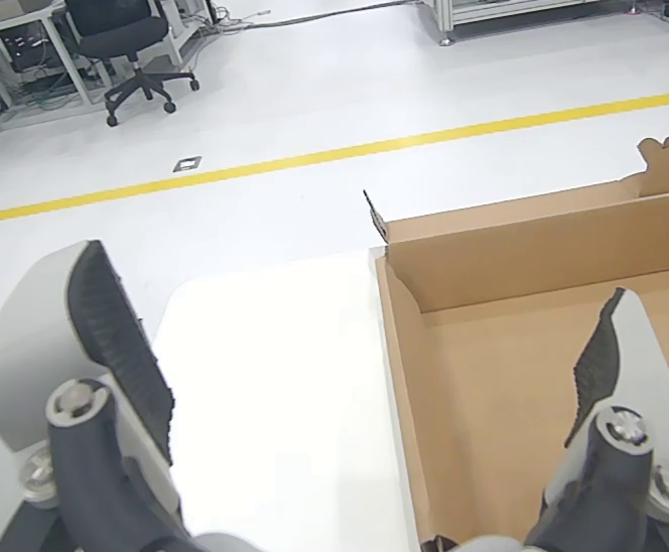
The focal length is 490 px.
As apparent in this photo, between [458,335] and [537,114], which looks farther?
[537,114]

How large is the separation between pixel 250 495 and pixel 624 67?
264.3 centimetres

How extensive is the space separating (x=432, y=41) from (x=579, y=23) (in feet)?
2.821

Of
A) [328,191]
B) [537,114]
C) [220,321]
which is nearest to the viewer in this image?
[220,321]

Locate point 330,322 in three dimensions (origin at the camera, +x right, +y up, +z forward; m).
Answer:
(-0.003, -0.041, 0.428)

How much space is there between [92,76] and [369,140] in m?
2.471

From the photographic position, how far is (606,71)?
87.22 inches

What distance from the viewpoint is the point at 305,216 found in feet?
5.961

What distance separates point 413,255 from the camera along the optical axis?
1.283ft

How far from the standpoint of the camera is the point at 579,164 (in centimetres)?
172.5

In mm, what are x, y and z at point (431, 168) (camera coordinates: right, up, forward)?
(385, 424, 1885)

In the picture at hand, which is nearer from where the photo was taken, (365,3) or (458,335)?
(458,335)

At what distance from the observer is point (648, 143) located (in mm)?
548

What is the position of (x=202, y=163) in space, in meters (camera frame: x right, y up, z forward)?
(-0.629, 0.534, 2.300)

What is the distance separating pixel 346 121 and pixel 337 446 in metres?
2.185

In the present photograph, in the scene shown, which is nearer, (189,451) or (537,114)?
(189,451)

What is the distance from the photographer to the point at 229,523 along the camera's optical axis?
0.312 m

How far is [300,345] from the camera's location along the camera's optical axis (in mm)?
416

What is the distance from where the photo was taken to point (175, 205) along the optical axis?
2.047 m

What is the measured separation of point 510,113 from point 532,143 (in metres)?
0.290

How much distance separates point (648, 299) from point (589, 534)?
0.368m

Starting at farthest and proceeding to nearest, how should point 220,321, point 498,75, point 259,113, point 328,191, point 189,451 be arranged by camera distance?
1. point 259,113
2. point 498,75
3. point 328,191
4. point 220,321
5. point 189,451

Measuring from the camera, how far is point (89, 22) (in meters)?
2.804
